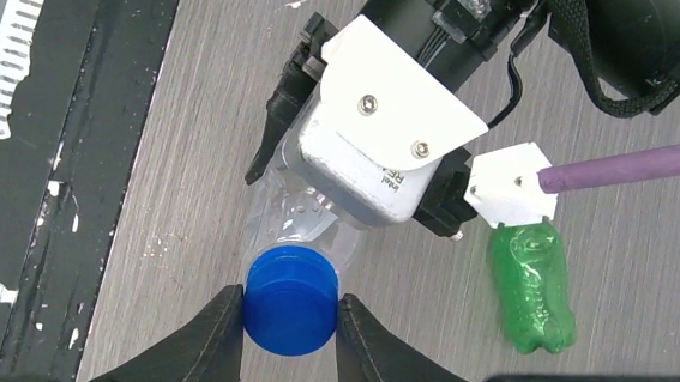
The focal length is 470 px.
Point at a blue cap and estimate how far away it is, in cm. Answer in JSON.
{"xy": [292, 289], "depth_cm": 14.1}
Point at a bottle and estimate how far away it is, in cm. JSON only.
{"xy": [527, 253], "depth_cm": 42.5}
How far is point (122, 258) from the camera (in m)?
0.397
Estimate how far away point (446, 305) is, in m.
0.458
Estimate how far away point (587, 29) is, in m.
0.162
